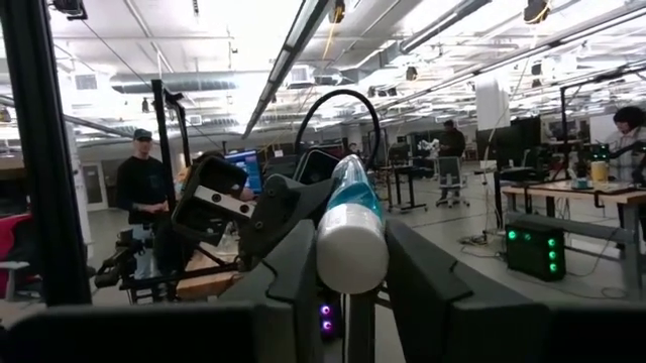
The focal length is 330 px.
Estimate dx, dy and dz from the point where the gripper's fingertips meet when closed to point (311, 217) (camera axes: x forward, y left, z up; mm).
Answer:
(76, 16, -3)

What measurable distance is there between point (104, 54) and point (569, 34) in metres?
5.97

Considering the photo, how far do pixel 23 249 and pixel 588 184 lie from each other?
518.7cm

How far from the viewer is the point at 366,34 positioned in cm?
447.3

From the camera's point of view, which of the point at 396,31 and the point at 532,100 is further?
the point at 532,100

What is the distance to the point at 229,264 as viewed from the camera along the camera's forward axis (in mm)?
1781

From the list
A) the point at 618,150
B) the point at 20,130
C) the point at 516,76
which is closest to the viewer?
the point at 20,130

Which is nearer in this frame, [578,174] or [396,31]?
[578,174]

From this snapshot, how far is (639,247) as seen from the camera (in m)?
2.66

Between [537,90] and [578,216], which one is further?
[537,90]

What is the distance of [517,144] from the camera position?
384.6cm

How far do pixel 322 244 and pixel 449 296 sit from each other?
0.04 metres

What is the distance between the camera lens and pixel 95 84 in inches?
176.81

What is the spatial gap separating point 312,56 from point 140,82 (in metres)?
2.59

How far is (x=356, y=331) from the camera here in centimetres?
53.4

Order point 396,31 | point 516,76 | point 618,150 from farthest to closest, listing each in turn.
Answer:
point 516,76, point 396,31, point 618,150

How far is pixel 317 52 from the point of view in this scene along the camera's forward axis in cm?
497.0

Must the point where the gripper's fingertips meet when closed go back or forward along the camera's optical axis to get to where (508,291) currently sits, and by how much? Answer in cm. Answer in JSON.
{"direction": "back", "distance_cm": 4.6}

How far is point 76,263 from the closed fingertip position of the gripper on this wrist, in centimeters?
42.7

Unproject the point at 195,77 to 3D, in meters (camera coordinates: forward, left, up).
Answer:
(4.893, 1.896, 1.530)

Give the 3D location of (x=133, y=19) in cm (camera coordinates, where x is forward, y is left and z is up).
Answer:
(359.6, 208.3, 176.8)

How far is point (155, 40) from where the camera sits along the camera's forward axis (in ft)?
13.40

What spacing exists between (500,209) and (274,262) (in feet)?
15.45

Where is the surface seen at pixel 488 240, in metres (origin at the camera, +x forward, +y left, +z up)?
(4.266, -2.178, -0.806)

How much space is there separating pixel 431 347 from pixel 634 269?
146.83 inches

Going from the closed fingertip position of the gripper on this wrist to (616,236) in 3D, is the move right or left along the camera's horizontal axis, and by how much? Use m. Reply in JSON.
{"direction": "right", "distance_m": 2.488}

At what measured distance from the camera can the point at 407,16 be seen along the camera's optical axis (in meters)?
4.03
